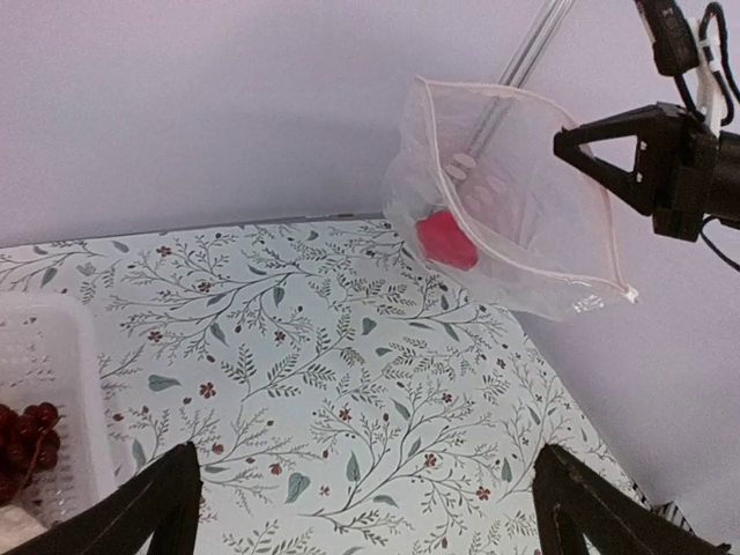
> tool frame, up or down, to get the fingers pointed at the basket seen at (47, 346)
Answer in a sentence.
In the gripper's own frame, the vertical direction toward the basket seen at (47, 346) is down.
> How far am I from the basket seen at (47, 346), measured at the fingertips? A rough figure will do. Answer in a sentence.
Measured from the fingertips, the basket seen at (47, 346) is 38 cm away.
